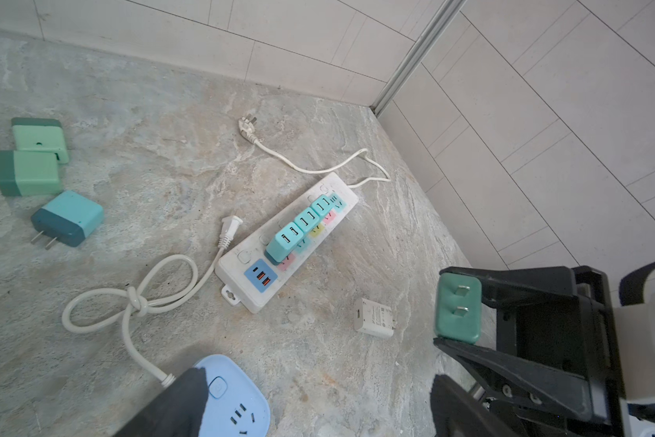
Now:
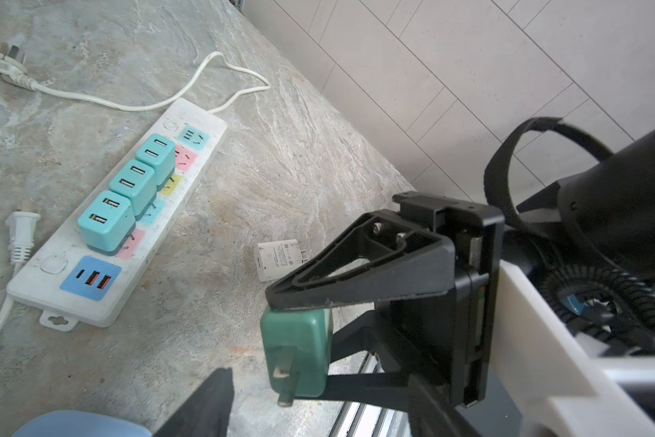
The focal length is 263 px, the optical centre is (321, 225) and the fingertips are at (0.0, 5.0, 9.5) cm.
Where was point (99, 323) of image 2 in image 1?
[253, 308]
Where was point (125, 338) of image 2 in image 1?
[261, 327]
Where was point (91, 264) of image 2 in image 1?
[262, 266]
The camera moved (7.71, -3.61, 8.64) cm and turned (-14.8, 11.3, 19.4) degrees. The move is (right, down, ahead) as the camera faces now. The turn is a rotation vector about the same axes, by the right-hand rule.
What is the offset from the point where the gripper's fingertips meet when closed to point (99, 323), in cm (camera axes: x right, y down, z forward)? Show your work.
Same point in image 1: (253, 308)
Lens distortion: small
With the camera's turn undone = (253, 308) rotated by (14.8, -11.3, -19.4) degrees = (222, 268)
Shift in x = 222 − 99 = 123 px
Pixels from centre = 222 − 321 = -99 px
Depth = (focal length × move right − pixels from centre × move ahead) / shift = (263 × 7.71 − (-99) × 8.64) / 123 = (2027.73 − (-855.36)) / 123 = 2883.09 / 123 = 23.4 cm
Right of the camera ≈ -19.8 cm
Down from the camera ≈ 8.1 cm
Offset = (right, down, depth) − fingertips = (-19.8, 8.1, 23.4) − (0.0, 5.0, 9.5) = (-19.8, 3.1, 13.9) cm
Between the fingers? no
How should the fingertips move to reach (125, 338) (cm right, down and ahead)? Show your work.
Same point in image 1: (261, 327)
Lens distortion: small
With the camera's turn undone = (261, 327) rotated by (14.8, -11.3, -19.4) degrees = (237, 281)
Shift in x = 237 − 125 = 112 px
Pixels from centre = 237 − 321 = -84 px
Depth = (focal length × move right − pixels from centre × move ahead) / shift = (263 × 7.71 − (-84) × 8.64) / 112 = (2027.73 − (-725.76)) / 112 = 2753.49 / 112 = 24.6 cm
Right of the camera ≈ -18.3 cm
Down from the camera ≈ 9.8 cm
Offset = (right, down, depth) − fingertips = (-18.3, 9.8, 24.6) − (0.0, 5.0, 9.5) = (-18.3, 4.8, 15.1) cm
Between the fingers? no
